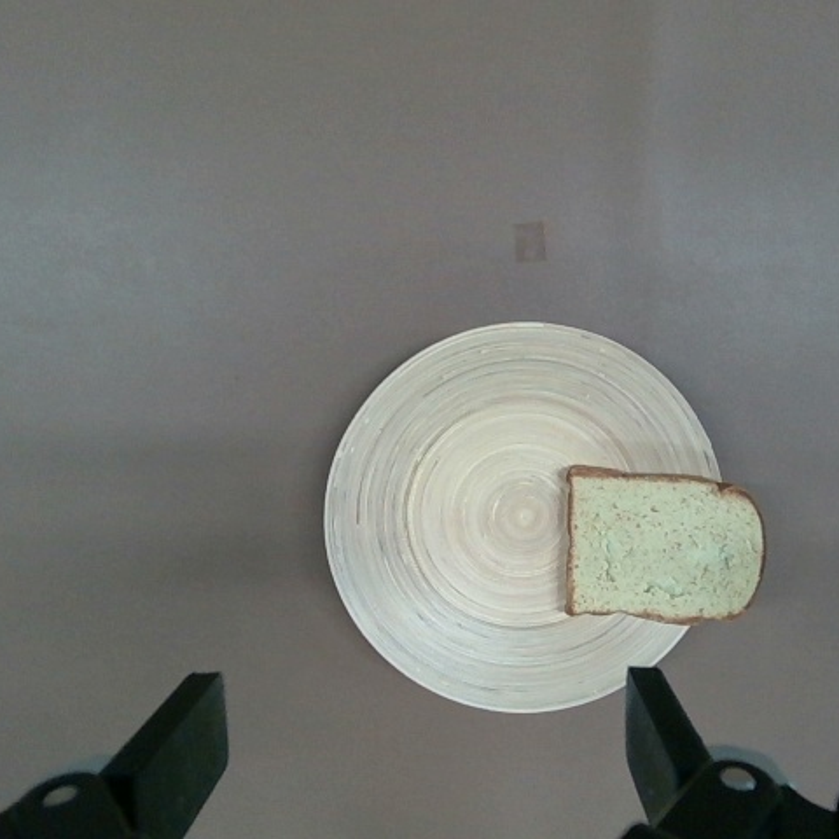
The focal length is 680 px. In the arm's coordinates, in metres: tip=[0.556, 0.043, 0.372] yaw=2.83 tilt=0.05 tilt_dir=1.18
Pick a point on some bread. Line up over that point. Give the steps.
Bread: at (666, 549)
Where the gripper would land: (460, 445)
Gap right in the picture ≈ 0.150 m
Gap up in the picture ≈ -0.075 m
Picture right, in the arm's axes = (cos(yaw), sin(yaw)) = (cos(2.83), sin(2.83)) = (-0.952, 0.307)
Picture up, in the arm's axes = (-sin(yaw), cos(yaw)) = (-0.307, -0.952)
Move = gap right · picture right + gap up · picture up = 0.150 · (-0.952, 0.307) + (-0.075) · (-0.307, -0.952) = (-0.120, 0.117) m
Goal = tip + move = (0.556, 0.043) + (-0.120, 0.117) = (0.436, 0.160) m
Distance to move = √((-0.120)² + 0.117²) = 0.168 m
Lined up to begin with (within 0.02 m)? 0.168 ≥ 0.02, so no
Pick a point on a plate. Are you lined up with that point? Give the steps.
Plate: at (444, 520)
Where the gripper would land: (460, 445)
Gap right in the picture ≈ -0.015 m
Gap up in the picture ≈ -0.058 m
Picture right, in the arm's axes = (cos(yaw), sin(yaw)) = (cos(2.83), sin(2.83)) = (-0.952, 0.307)
Picture up, in the arm's axes = (-sin(yaw), cos(yaw)) = (-0.307, -0.952)
Move = gap right · picture right + gap up · picture up = -0.015 · (-0.952, 0.307) + (-0.058) · (-0.307, -0.952) = (0.032, 0.051) m
Goal = tip + move = (0.556, 0.043) + (0.032, 0.051) = (0.588, 0.094) m
Distance to move = √(0.032² + 0.051²) = 0.060 m
Lined up (within 0.02 m)? 0.060 ≥ 0.02, so no
